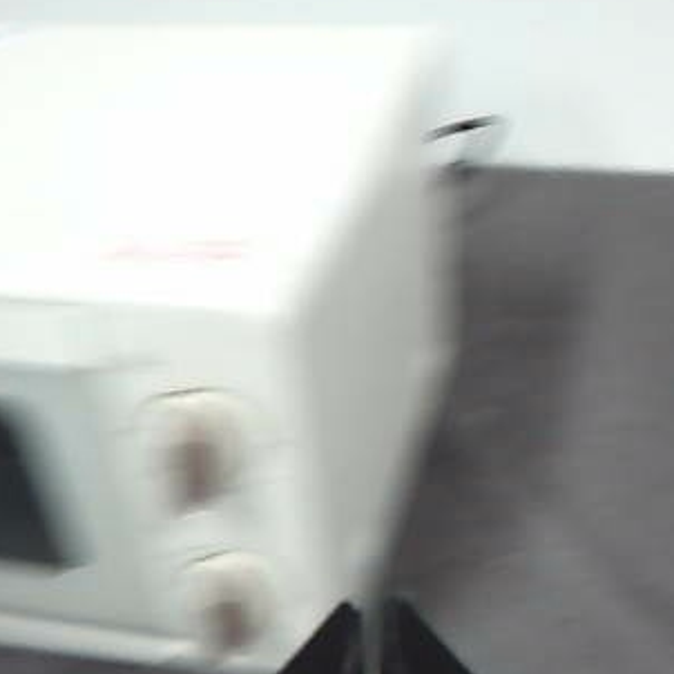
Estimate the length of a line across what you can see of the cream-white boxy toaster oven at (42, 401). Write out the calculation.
Real size ≈ 27.3 cm
Edges: (41, 646), (46, 28)
Apparent size = √((46 - 41)² + (646 - 28)²) = 618 px
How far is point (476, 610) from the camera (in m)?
0.444
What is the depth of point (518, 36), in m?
0.677
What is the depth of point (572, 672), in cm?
41.6
